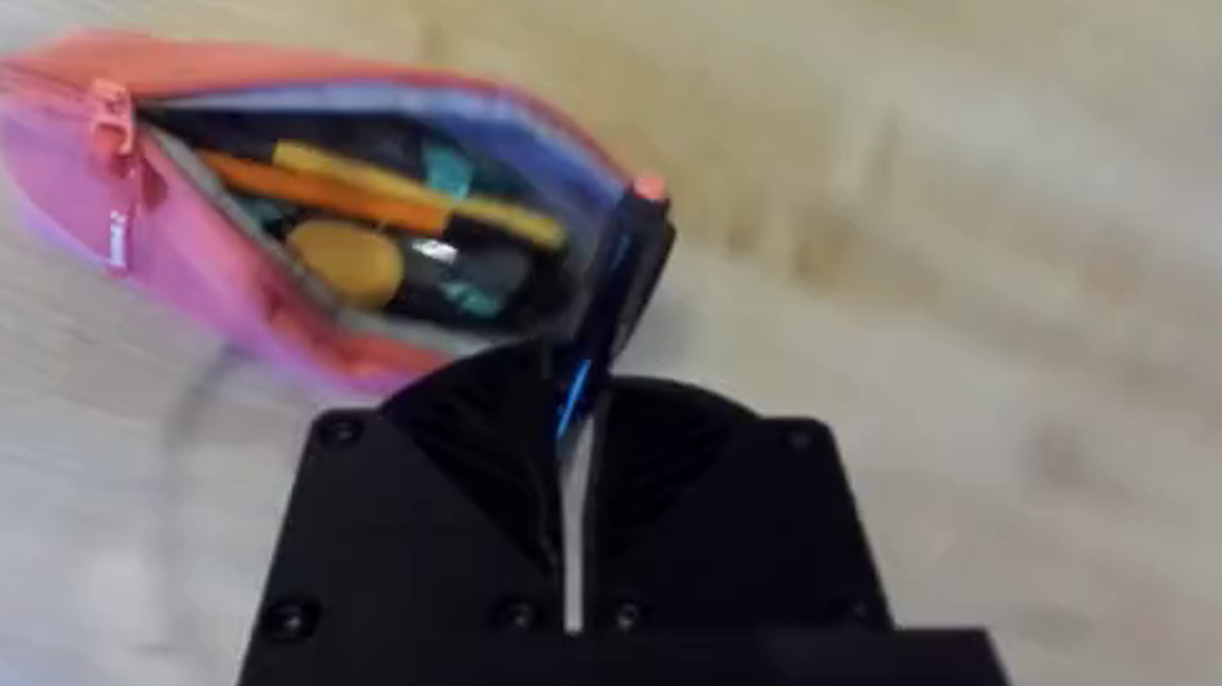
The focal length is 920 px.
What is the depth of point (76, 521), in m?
0.328
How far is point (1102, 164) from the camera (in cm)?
45.3
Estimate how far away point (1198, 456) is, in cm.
46.2
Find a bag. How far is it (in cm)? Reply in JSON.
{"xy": [355, 204], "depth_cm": 32.3}
